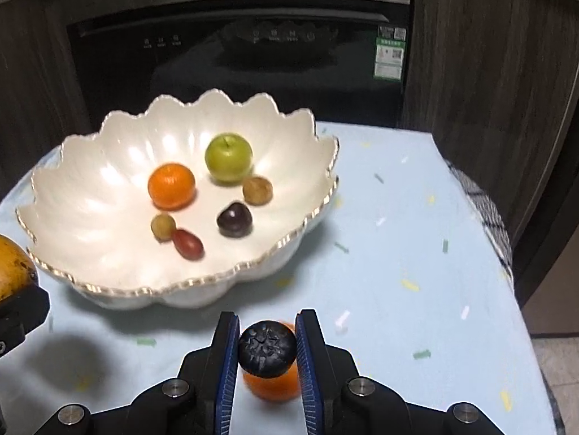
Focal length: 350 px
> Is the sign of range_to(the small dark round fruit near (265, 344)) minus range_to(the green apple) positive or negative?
negative
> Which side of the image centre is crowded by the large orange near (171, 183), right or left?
left
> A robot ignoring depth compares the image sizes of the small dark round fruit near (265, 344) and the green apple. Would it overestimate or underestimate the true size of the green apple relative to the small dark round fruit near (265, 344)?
underestimate
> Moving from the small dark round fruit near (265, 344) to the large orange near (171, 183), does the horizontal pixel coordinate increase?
no
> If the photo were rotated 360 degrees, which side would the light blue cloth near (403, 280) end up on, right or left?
right
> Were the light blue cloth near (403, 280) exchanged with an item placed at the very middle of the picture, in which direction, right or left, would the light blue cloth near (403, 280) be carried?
left
